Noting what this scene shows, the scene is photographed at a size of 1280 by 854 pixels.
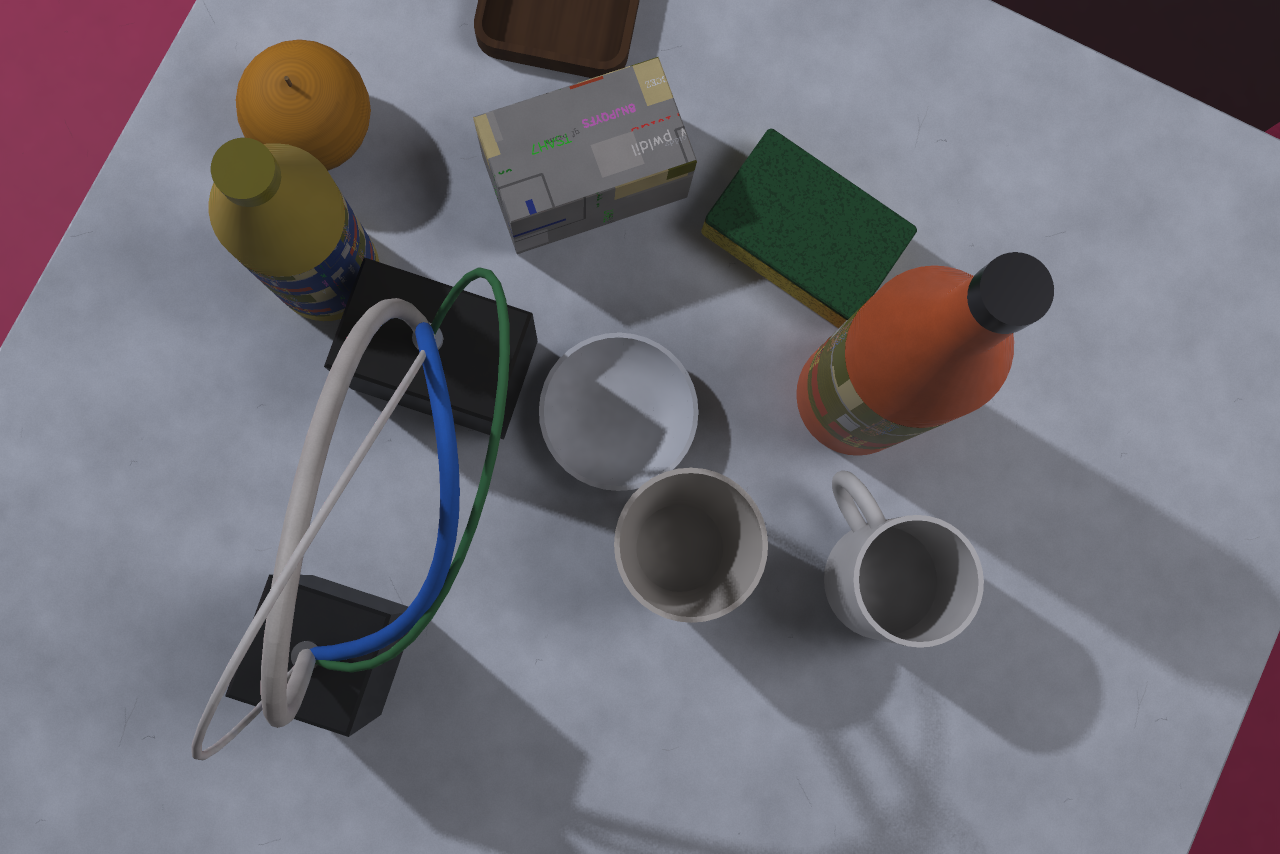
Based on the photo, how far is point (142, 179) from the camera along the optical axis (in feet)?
2.635

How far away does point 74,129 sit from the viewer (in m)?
1.589

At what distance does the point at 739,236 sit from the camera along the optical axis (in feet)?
2.567

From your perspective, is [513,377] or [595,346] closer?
[513,377]

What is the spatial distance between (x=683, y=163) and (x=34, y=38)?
1207mm

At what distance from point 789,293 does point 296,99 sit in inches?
12.55

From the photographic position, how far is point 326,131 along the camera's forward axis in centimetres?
74.9

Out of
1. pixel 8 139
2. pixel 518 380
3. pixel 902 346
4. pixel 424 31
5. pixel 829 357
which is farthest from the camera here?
pixel 8 139

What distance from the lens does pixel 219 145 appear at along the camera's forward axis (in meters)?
0.808

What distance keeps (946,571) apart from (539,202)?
0.327 metres

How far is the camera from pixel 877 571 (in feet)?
2.595

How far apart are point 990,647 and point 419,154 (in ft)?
1.553

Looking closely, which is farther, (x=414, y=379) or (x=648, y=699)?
(x=648, y=699)

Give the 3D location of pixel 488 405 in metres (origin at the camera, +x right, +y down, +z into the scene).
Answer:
(-0.084, -0.012, 0.706)

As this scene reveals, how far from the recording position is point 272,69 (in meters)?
0.742

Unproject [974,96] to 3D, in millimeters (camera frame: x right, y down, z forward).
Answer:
(218, -215, 834)

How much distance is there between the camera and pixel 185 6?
1.614 meters
